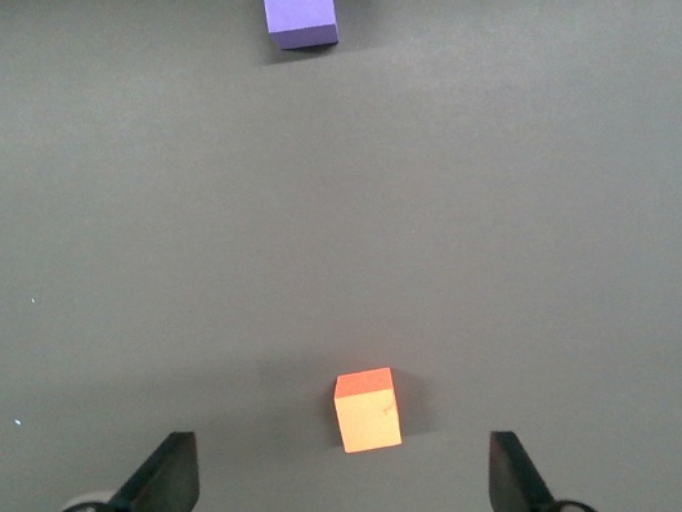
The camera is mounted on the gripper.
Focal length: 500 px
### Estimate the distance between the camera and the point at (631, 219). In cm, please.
52.1 cm

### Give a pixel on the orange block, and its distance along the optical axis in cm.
(369, 412), 50.6 cm

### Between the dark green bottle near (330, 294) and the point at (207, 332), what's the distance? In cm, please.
no dark green bottle in view

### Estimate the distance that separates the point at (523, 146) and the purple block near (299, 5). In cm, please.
26.1 cm

